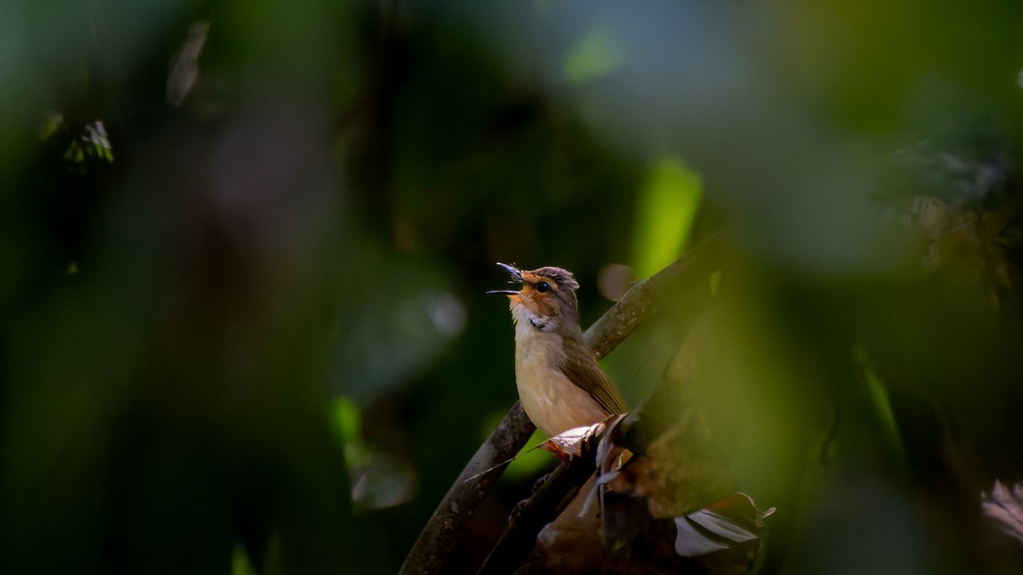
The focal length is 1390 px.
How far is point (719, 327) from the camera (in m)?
0.668
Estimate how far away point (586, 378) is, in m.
0.868
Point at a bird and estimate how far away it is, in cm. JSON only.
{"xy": [554, 354], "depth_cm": 87.0}
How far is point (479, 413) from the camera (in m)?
0.908
